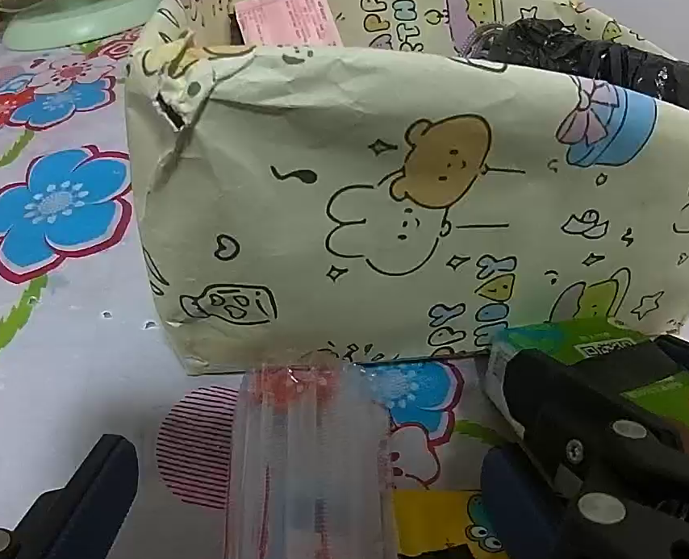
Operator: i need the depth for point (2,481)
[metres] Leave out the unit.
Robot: 0.111
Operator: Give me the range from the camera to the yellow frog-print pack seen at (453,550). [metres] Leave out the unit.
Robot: 0.092
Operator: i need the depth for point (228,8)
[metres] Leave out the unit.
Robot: 0.195
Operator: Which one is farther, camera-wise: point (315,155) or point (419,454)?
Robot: point (419,454)
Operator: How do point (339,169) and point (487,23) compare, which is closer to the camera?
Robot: point (339,169)
